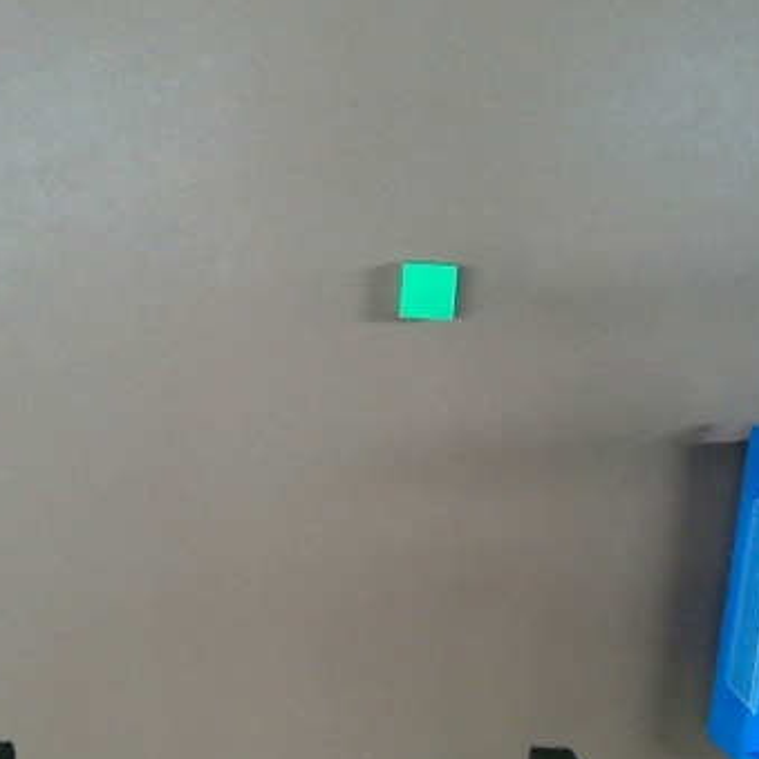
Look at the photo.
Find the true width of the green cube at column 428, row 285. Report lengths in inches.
1.6 in
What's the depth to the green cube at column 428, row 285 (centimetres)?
58.4 cm
